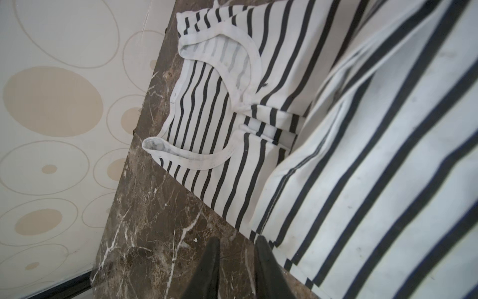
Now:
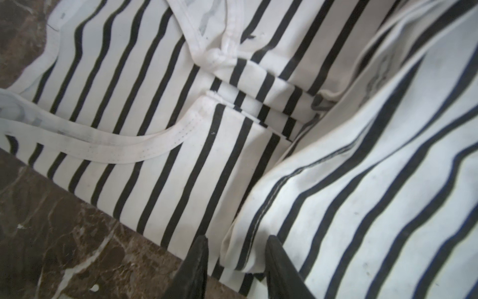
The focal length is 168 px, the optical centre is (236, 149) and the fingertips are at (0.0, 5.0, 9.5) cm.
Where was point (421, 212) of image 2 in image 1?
[408, 209]
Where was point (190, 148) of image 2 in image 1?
[234, 160]
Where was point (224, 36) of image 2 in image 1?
[246, 90]
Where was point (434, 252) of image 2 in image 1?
[430, 248]
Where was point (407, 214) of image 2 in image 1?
[395, 210]
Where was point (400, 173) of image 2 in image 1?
[382, 175]
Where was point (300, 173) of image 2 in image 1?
[295, 173]
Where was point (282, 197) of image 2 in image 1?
[288, 190]
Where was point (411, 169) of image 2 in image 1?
[392, 171]
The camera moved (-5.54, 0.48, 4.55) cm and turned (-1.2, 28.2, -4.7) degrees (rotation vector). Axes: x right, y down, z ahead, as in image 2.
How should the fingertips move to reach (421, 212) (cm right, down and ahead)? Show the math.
Same point in image 1: (408, 209)
Lens distortion: small
With the camera's turn undone = (408, 209) rotated by (1.2, -28.2, 4.7) degrees = (285, 197)
Shift in x = 285 - 421 = -136 px
Pixels from centre = 285 - 236 = 49 px
Depth = (focal length * move right - pixels from centre * move ahead) / shift = (168 * (-5.54) - 49 * 4.55) / (-136) = (-930.72 - 222.95) / (-136) = -1153.67 / (-136) = 8.5 cm
Right of the camera ≈ 9.4 cm
Down from the camera ≈ 3.0 cm
Offset = (right, down, depth) - fingertips = (9.4, 3.0, 8.5) - (0.0, 5.0, 9.5) = (9.4, -2.0, -1.0) cm
Between the fingers? no
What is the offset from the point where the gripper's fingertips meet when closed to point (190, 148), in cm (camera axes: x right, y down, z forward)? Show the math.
Same point in image 1: (234, 160)
Lens distortion: small
With the camera's turn undone = (234, 160) rotated by (1.2, -28.2, 4.7) degrees = (143, 154)
Shift in x = 143 - 190 = -47 px
Pixels from centre = 143 - 236 = -93 px
Depth = (focal length * move right - pixels from centre * move ahead) / shift = (168 * (-5.54) - (-93) * 4.55) / (-47) = (-930.72 - (-423.15)) / (-47) = -507.57 / (-47) = 10.8 cm
Right of the camera = (x - centre x) * depth / focal length = (190 - 236) * 10.8 / 168 = -3.0 cm
Down from the camera = (y - centre y) * depth / focal length = (148 - 149) * 10.8 / 168 = -0.1 cm
Offset = (right, down, depth) - fingertips = (-3.0, -0.1, 10.8) - (0.0, 5.0, 9.5) = (-3.0, -5.1, 1.3) cm
Between the fingers? no
